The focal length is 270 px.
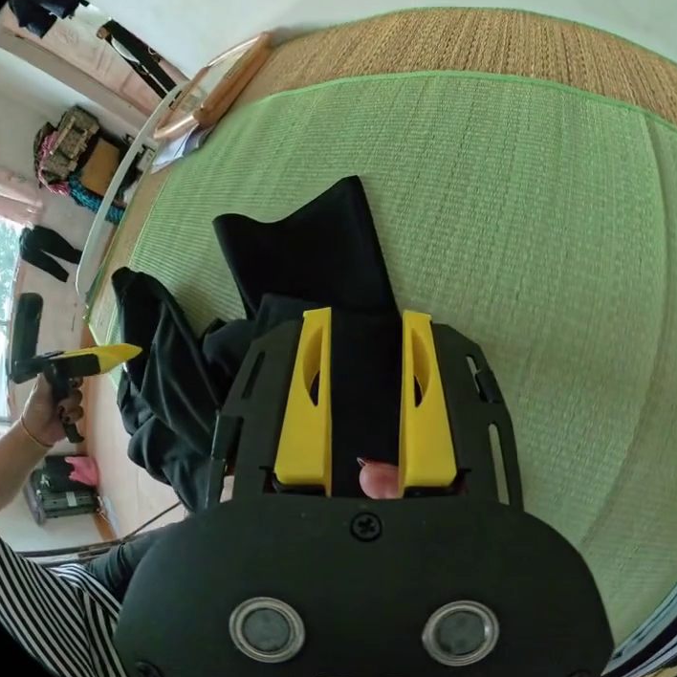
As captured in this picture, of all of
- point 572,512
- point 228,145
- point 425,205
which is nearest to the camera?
point 572,512

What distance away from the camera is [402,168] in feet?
0.944

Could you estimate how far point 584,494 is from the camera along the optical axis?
0.519 feet

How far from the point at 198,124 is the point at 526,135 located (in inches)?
30.25

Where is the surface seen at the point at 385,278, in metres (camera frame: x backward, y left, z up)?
(-0.277, -0.049, 0.063)

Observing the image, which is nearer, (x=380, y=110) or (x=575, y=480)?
(x=575, y=480)

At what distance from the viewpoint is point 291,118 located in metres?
0.408

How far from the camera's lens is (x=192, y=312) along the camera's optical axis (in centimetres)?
46.1

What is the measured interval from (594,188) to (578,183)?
0.062ft

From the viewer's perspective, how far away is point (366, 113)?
1.066 feet

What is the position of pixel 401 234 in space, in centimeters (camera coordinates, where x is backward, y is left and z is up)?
(-28.1, -6.8, 11.5)

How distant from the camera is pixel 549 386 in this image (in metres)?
0.193

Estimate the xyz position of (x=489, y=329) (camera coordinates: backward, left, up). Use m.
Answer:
(-0.227, -0.140, 0.007)

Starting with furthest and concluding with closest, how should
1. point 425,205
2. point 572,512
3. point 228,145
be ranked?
point 228,145 → point 425,205 → point 572,512

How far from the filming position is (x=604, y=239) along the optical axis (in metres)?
0.170

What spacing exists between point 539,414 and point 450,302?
13.7cm

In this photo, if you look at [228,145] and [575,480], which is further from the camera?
[228,145]

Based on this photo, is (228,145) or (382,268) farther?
(228,145)

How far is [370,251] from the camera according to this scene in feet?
0.945

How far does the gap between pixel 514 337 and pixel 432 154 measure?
0.781ft

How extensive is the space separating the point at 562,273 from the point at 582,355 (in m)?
0.080

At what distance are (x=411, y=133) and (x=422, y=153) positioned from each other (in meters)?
0.044

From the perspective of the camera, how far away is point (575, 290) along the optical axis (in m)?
0.186
